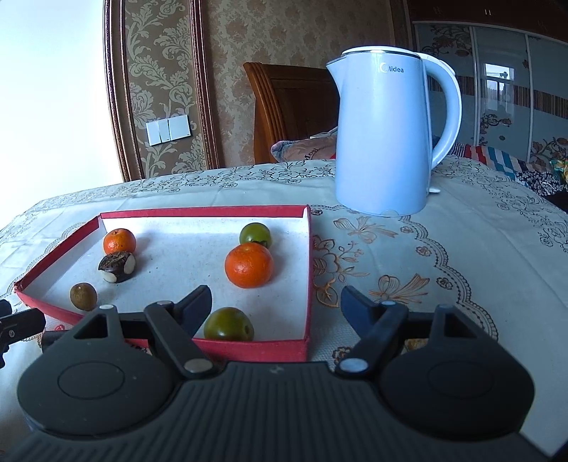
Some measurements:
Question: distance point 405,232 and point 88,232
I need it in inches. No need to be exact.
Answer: 17 inches

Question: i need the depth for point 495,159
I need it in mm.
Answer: 1333 millimetres

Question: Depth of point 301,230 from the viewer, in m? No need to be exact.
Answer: 0.31 metres

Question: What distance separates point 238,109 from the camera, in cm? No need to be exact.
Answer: 116 centimetres

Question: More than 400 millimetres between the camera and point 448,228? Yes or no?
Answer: no

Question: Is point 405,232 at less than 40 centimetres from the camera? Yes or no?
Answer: yes

